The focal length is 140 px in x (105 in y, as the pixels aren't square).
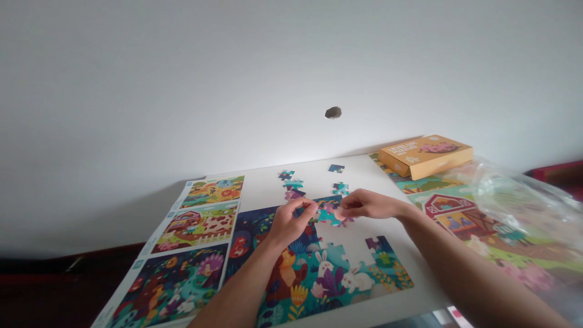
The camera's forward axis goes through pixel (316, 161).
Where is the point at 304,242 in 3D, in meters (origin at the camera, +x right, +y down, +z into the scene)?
(-0.024, 0.218, 0.288)

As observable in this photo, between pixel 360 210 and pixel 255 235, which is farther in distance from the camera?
pixel 255 235

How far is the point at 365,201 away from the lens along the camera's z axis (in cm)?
26.7

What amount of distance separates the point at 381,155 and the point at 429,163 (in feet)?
0.419

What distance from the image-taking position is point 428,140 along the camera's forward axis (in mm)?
461

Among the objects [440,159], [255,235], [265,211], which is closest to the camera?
[255,235]

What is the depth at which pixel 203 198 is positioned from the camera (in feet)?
1.293

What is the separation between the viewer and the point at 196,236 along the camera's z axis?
30.8 cm

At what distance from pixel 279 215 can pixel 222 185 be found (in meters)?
0.276

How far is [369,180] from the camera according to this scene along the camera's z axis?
0.418 meters

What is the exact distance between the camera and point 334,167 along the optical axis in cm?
47.3

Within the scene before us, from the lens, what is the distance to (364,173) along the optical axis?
44.3 cm

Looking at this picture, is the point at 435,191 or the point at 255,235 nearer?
the point at 255,235

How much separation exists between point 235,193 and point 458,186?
61.6 centimetres

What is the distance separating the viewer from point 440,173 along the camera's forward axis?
1.352ft

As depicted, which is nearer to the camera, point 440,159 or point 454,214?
point 454,214

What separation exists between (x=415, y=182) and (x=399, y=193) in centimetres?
7.5

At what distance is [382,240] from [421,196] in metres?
0.182

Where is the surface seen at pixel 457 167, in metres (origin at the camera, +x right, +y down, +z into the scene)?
(0.413, 0.021, 0.414)

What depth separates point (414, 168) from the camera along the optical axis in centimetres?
37.6

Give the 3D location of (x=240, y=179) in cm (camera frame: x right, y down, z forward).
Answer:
(-23.8, 7.6, 44.7)

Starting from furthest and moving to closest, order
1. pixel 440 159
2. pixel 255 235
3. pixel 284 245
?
1. pixel 440 159
2. pixel 255 235
3. pixel 284 245

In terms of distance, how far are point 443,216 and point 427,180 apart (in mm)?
131
